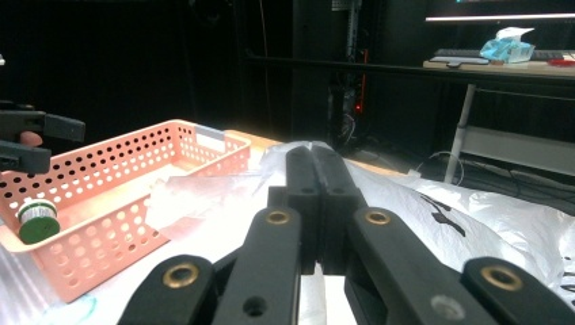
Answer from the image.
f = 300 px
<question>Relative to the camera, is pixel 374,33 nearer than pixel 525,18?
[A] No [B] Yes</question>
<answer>A</answer>
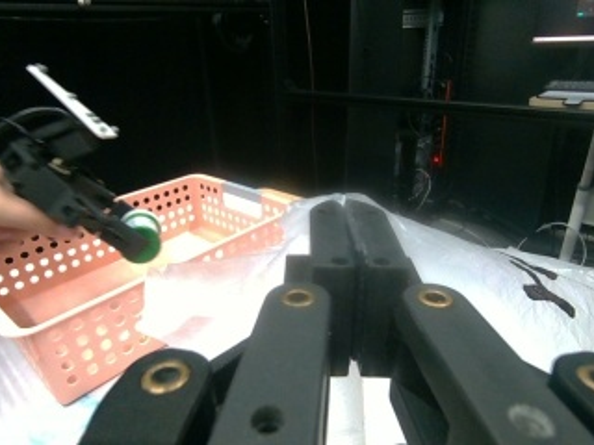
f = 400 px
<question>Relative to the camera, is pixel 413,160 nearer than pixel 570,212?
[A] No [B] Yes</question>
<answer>A</answer>
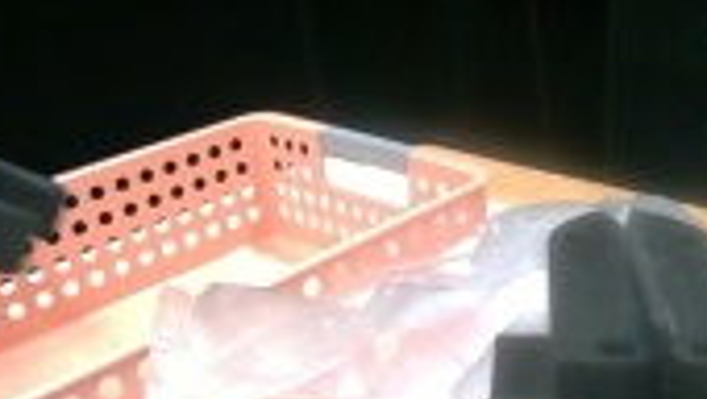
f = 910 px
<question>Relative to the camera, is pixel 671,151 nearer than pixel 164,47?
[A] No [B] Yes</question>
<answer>A</answer>
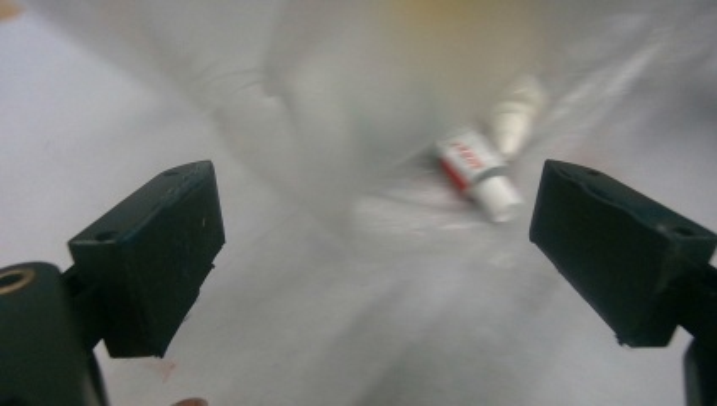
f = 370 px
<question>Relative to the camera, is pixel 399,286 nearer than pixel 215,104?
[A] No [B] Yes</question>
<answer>B</answer>
